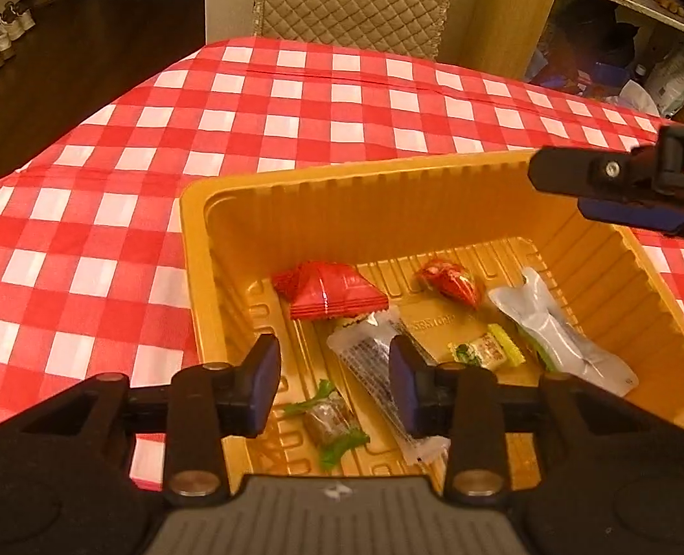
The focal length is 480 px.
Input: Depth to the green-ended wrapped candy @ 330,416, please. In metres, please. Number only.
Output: 0.236
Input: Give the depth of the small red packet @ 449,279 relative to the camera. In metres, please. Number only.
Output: 0.296
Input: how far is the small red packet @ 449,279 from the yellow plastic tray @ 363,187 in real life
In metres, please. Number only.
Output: 0.079
